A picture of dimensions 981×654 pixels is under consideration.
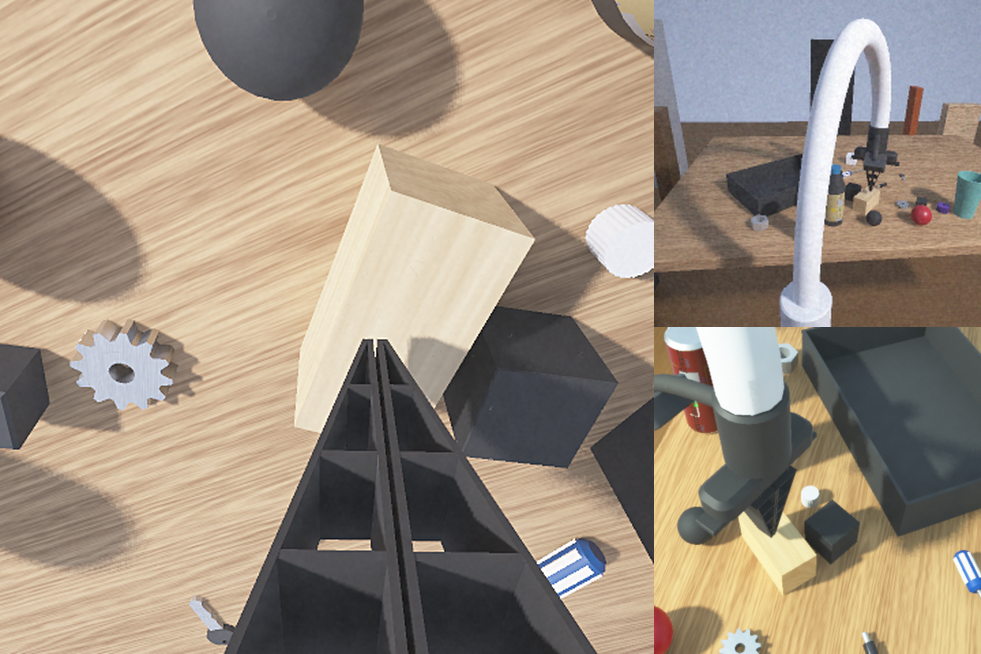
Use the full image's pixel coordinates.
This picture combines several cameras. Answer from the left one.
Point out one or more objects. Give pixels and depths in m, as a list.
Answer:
- gear (127, 350): 0.194 m
- screwdriver (573, 565): 0.260 m
- ball (280, 42): 0.112 m
- cube (527, 390): 0.164 m
- block (409, 278): 0.139 m
- cap (627, 240): 0.163 m

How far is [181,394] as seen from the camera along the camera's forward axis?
0.218 m

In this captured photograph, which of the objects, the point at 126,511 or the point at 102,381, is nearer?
the point at 102,381

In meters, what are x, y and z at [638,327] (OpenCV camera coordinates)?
(0.118, 0.000, 0.198)

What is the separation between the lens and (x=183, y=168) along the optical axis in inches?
6.53

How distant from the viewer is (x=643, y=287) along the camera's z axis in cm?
18.9

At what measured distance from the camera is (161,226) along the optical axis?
177 mm

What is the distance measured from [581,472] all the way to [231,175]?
0.202 metres

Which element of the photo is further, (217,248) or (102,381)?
(102,381)

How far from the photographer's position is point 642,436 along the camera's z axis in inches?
8.42

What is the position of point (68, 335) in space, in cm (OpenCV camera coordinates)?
(-9.8, 0.3, 20.2)

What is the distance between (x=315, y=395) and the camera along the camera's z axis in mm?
162

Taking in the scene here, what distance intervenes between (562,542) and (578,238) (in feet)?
0.574

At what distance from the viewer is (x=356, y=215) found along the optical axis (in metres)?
0.163

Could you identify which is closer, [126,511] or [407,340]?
[407,340]

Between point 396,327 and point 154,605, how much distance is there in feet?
0.843

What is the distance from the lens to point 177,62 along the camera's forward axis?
0.149 metres

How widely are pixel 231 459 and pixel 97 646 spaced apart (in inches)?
7.81
